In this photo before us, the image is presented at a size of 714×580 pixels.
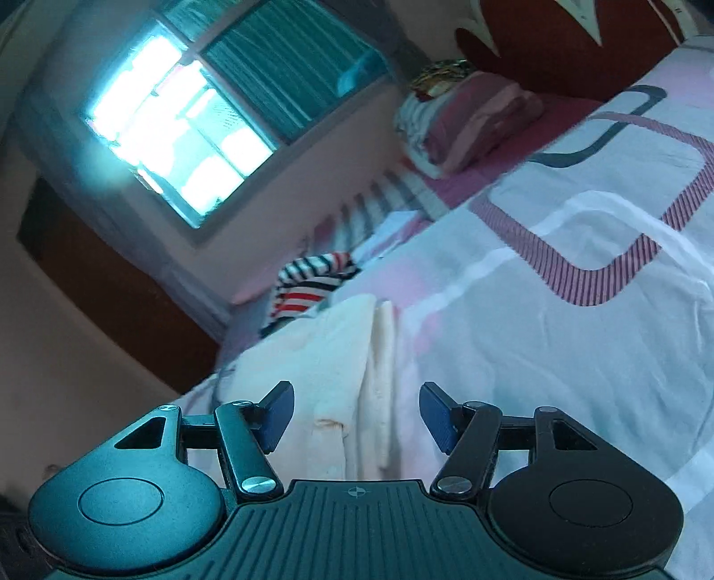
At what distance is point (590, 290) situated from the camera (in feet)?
0.617

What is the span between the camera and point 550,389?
0.551ft

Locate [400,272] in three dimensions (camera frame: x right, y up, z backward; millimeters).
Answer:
(48, 41, -367)

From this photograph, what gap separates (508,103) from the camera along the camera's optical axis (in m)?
0.920

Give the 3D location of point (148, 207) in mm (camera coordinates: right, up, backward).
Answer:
(-1355, 663, -1790)

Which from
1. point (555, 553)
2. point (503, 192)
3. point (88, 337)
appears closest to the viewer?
point (555, 553)

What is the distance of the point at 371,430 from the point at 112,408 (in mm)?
2695

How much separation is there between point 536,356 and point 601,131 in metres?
0.311

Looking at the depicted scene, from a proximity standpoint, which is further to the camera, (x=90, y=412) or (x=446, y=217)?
(x=90, y=412)

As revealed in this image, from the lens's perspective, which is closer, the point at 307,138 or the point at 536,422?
the point at 536,422

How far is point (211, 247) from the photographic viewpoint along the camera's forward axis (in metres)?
1.951

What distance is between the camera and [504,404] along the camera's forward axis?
0.602 ft

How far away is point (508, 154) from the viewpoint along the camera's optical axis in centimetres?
95.2

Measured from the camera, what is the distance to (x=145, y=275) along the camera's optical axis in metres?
1.946

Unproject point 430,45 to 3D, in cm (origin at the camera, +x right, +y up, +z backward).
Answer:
(39.7, 142.3, -134.9)

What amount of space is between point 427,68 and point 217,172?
54.74 inches

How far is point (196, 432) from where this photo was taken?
0.080 m

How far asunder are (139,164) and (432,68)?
186.5cm

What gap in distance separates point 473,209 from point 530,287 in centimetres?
16.4

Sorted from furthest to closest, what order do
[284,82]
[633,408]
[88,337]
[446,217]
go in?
[88,337] → [284,82] → [446,217] → [633,408]

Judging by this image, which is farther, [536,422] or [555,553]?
[536,422]

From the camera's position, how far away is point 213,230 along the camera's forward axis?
1919 millimetres

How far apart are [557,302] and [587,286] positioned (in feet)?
0.084
